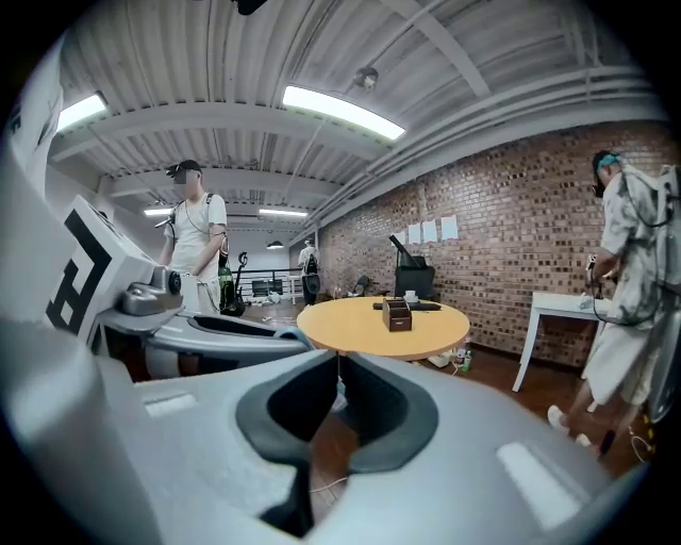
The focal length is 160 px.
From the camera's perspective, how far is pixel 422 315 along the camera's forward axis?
862 millimetres

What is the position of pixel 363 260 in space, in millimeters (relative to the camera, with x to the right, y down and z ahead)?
(447, -222, 3475)

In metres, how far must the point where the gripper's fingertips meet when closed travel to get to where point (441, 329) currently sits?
0.728

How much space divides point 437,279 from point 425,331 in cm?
171.4

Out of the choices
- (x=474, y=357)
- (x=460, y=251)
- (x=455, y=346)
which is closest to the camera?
(x=455, y=346)

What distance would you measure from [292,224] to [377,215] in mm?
3236

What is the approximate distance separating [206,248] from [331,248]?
13.030 feet

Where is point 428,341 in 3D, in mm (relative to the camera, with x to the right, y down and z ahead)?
(327, 271, 545)

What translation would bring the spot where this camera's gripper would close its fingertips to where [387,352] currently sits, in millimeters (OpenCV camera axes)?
(156, 220, 382)

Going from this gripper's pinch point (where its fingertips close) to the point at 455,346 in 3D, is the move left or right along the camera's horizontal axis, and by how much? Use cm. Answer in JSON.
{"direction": "right", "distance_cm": 44.0}

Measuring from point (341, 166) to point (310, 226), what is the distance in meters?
2.751

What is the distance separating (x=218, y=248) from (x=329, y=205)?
343.2 centimetres

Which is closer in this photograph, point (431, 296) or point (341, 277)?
point (431, 296)

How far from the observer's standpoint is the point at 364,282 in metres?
3.223

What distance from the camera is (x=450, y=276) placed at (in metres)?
1.881

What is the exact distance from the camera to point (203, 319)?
0.103 metres

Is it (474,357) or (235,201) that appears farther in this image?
(235,201)

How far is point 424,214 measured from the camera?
7.124 ft

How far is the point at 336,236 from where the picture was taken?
14.572 feet

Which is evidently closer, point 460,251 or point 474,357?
point 474,357

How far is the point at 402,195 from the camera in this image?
2.480 meters

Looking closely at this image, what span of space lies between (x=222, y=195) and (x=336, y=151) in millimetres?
3248

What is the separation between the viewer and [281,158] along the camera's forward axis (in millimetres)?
2467

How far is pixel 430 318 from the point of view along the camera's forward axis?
0.799 meters

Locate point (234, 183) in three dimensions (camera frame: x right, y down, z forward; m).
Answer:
(-2.069, -1.661, 2.516)

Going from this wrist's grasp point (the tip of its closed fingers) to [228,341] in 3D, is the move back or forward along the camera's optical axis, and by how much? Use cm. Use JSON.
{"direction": "back", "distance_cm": 2.8}

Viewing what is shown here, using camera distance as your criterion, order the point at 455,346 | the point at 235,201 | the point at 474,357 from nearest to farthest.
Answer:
the point at 455,346 < the point at 474,357 < the point at 235,201
